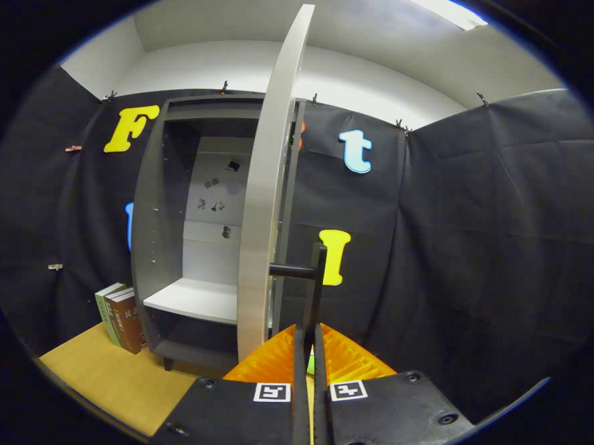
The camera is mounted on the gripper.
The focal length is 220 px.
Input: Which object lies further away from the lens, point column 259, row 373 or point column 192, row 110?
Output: point column 192, row 110
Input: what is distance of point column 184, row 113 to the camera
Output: 325 millimeters
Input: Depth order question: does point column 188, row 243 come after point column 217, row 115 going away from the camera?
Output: yes
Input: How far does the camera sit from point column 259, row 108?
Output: 344 millimeters
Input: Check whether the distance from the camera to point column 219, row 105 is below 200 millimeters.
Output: no
